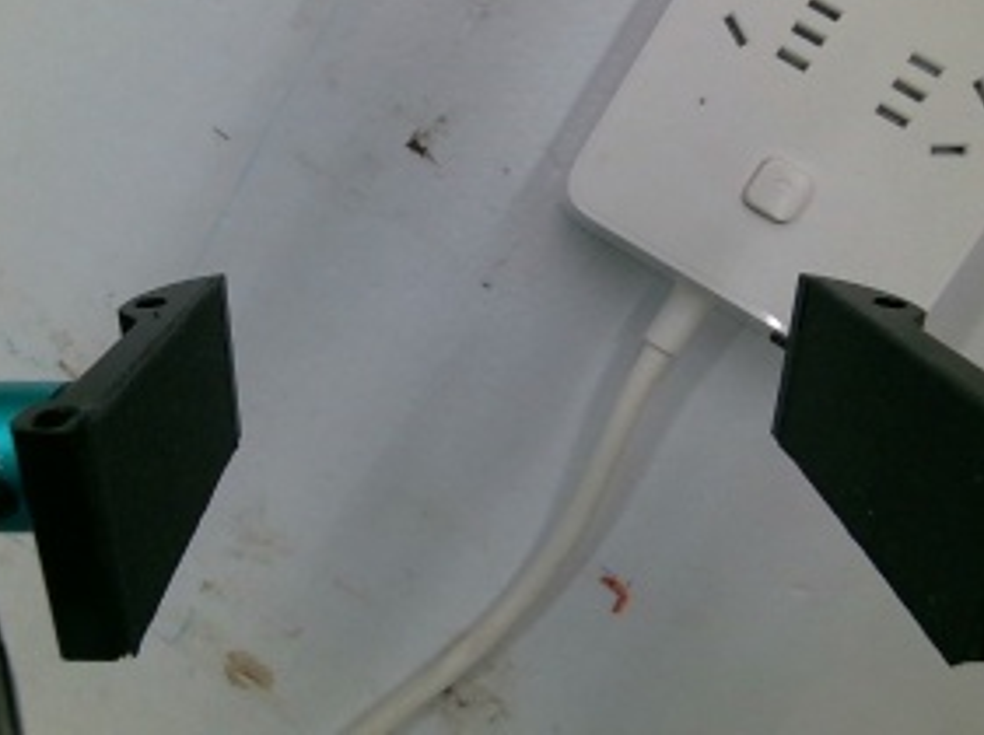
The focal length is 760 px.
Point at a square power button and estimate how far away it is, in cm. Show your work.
Location: (779, 190)
Edges: (756, 176), (803, 207)
Span in the image = √((803 − 756)² + (207 − 176)²) = 56 px
Actual span ≈ 1.3 cm
Depth = focal length × actual span / span in the image = 760 × 1.3 / 56 = 17.6 cm
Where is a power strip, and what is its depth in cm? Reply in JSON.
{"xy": [887, 33], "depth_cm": 16.7}
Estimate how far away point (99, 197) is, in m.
0.226
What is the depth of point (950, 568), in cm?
7.7
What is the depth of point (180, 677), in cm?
23.3
